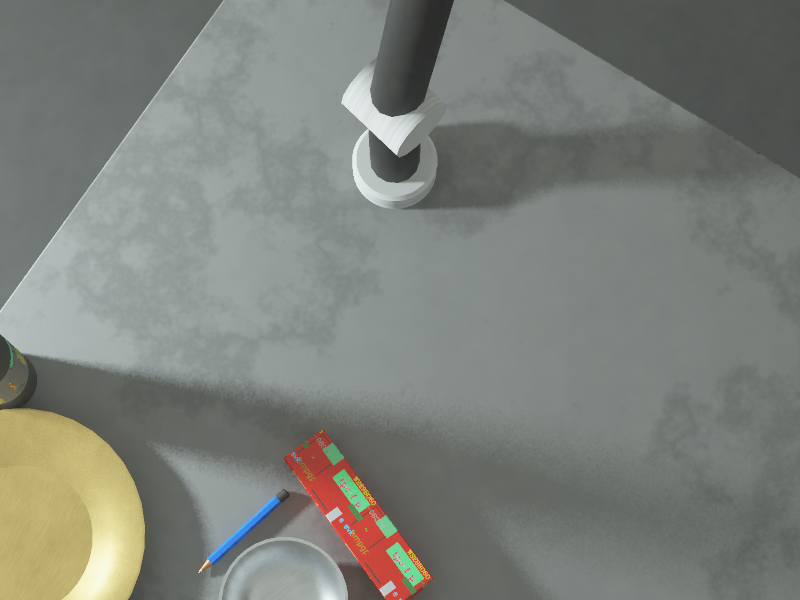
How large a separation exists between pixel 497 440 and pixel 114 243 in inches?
16.82

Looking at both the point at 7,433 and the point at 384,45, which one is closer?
the point at 384,45

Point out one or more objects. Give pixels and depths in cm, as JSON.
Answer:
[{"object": "box", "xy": [358, 518], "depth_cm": 157.9}]

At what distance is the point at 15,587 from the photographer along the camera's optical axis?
5.239ft

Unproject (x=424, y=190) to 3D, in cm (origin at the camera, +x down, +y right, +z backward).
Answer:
(-10.8, 2.4, -165.9)

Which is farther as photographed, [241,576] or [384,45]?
[241,576]

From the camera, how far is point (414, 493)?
1.621 meters

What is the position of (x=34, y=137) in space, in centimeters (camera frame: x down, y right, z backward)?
(-22.8, -51.3, -236.2)

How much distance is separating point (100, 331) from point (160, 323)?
0.195 ft

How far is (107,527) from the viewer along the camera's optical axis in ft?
5.264

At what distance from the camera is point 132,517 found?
62.83 inches

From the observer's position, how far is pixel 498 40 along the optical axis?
5.659ft

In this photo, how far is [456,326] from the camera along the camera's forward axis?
1.658m

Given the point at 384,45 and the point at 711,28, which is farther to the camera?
the point at 711,28

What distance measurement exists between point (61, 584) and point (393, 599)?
1.041 ft

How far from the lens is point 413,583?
5.138 feet

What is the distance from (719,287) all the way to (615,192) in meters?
0.140

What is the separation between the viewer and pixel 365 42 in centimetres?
172.4
